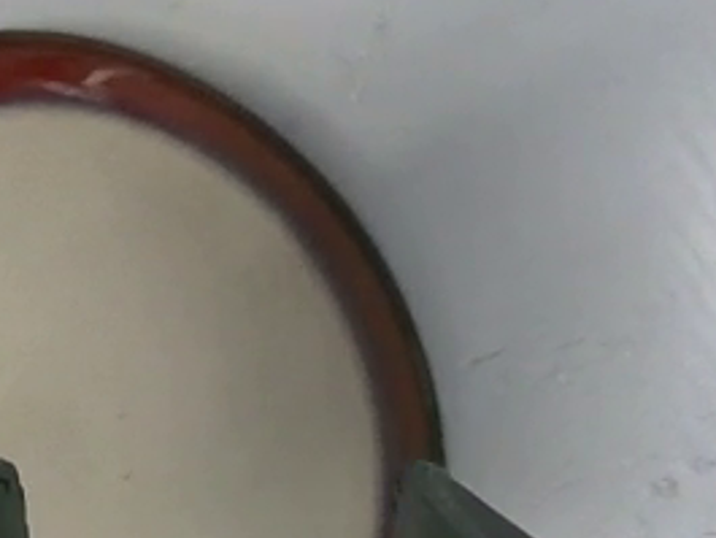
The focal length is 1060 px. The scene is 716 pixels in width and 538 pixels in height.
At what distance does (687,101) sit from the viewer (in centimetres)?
22.4

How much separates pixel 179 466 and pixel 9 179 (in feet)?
0.274

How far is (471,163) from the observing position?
23.4 cm

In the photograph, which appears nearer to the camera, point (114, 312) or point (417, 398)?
point (417, 398)

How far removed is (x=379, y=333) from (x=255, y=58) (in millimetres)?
69

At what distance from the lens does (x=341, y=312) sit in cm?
24.1

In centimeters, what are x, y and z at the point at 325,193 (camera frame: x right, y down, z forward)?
(-0.7, -1.6, 22.5)

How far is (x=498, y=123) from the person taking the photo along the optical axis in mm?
232

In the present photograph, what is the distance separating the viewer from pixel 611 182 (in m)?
0.229

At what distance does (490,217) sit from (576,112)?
1.09 inches

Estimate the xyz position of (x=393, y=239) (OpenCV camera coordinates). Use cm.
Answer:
(0.7, -0.6, 23.9)

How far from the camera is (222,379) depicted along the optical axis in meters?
0.251

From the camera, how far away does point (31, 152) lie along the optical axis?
0.255 metres

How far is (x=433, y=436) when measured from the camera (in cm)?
23.0

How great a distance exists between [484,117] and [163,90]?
69 millimetres

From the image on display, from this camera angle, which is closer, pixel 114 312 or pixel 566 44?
pixel 566 44

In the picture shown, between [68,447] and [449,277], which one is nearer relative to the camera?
[449,277]

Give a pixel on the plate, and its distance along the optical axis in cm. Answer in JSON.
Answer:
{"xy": [82, 352], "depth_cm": 25.8}
